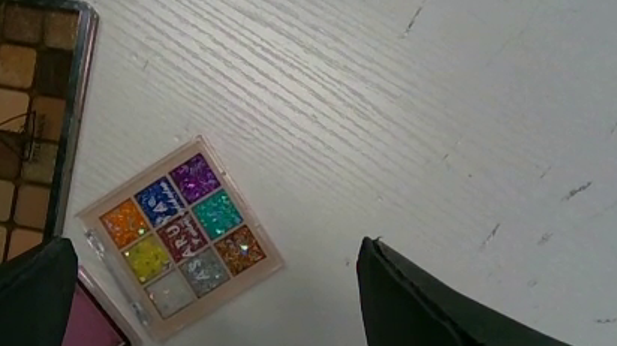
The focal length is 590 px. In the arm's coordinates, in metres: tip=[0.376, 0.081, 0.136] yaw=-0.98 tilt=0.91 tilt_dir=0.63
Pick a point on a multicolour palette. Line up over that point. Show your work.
Multicolour palette: at (177, 232)
Going straight down, the gripper lands at: (239, 230)
Error right in the picture ~ -0.028 m
Error up in the picture ~ -0.002 m
Picture right, in the arm's axes = (cos(yaw), sin(yaw)) = (cos(-0.98), sin(-0.98)) = (0.557, -0.830)
Picture up, in the arm's axes = (-sin(yaw), cos(yaw)) = (0.830, 0.557)
Move = error right * picture right + error up * picture up = -0.028 * (0.557, -0.830) + (-0.002) * (0.830, 0.557) = (-0.017, 0.022) m
Target = tip + move = (0.376, 0.081) + (-0.017, 0.022) = (0.359, 0.103) m
Distance to move = sqrt((-0.017)**2 + 0.022**2) = 0.028 m
Lined up before moving (within 0.02 m)? 0.028 >= 0.02, so no
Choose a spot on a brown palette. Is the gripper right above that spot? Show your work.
Brown palette: at (35, 38)
Going straight down, the gripper lands at: (239, 230)
Error right in the picture ~ -0.095 m
Error up in the picture ~ 0.087 m
Picture right, in the arm's axes = (cos(yaw), sin(yaw)) = (cos(-0.98), sin(-0.98)) = (0.557, -0.830)
Picture up, in the arm's axes = (-sin(yaw), cos(yaw)) = (0.830, 0.557)
Move = error right * picture right + error up * picture up = -0.095 * (0.557, -0.830) + 0.087 * (0.830, 0.557) = (0.019, 0.127) m
Target = tip + move = (0.376, 0.081) + (0.019, 0.127) = (0.395, 0.208) m
Distance to move = sqrt(0.019**2 + 0.127**2) = 0.128 m
Lined up (within 0.02 m)? 0.128 >= 0.02, so no
